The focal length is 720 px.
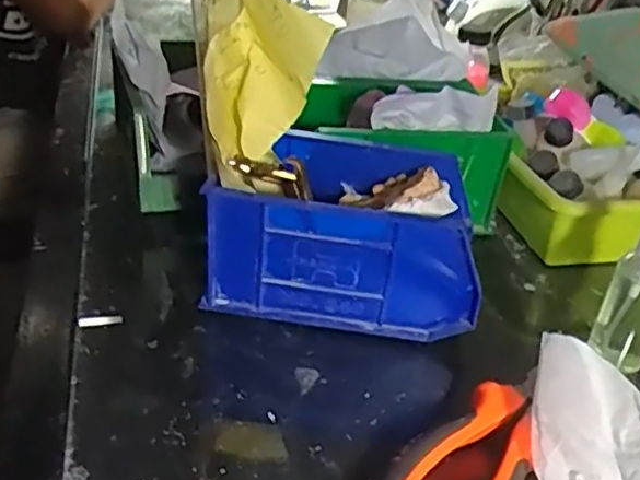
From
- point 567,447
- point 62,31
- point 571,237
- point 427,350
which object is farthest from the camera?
point 62,31

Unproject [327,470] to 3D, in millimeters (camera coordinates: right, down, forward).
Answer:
(4, 116, 361)

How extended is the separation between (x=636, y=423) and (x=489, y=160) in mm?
237

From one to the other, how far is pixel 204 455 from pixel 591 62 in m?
0.455

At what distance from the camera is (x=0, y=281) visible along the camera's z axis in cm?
124.6

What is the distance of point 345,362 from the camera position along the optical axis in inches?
17.14

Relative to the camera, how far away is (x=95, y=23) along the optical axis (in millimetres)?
910

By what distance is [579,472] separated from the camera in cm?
33.0

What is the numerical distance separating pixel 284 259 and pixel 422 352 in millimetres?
103

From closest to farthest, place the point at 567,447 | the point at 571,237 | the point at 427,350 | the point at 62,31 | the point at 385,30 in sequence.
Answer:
the point at 567,447, the point at 427,350, the point at 571,237, the point at 385,30, the point at 62,31

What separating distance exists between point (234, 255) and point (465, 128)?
0.644 feet

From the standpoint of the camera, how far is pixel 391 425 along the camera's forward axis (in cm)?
38.7

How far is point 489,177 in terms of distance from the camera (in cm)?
53.5

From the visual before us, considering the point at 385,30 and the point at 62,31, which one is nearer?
the point at 385,30

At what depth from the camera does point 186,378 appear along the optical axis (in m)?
0.406

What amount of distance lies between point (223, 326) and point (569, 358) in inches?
8.07

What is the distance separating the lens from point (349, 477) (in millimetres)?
360

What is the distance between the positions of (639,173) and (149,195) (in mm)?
362

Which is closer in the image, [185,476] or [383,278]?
[185,476]

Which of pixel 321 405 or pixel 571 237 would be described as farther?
pixel 571 237

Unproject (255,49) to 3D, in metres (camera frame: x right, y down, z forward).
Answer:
(-0.040, -0.118, 0.447)

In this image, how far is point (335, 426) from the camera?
1.262 feet

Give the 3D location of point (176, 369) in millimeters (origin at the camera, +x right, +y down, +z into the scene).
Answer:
(-81, 73, 410)
